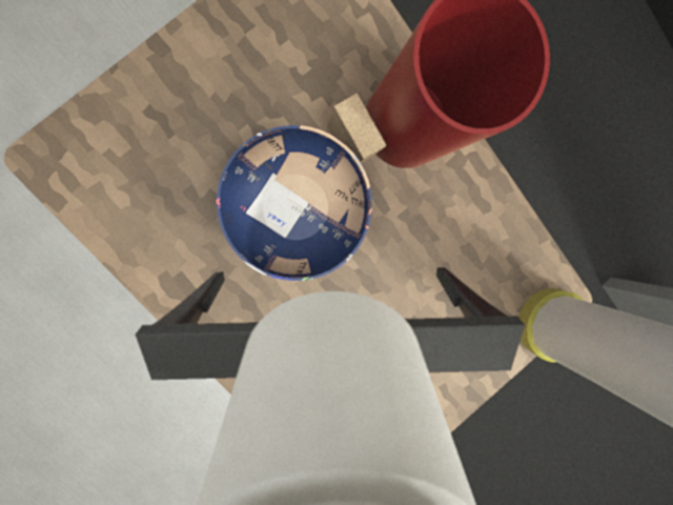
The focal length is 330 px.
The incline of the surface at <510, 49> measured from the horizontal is 90 degrees.
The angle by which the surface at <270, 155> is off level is 54 degrees.
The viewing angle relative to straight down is 10 degrees.
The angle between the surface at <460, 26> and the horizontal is 90 degrees.
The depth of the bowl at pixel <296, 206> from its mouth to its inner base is 0.060 meters.
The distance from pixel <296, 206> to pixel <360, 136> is 0.105 meters.
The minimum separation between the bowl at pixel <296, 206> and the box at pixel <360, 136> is 0.004 meters.
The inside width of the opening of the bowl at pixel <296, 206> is 0.136 meters.
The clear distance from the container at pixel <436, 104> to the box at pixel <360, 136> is 0.008 meters.
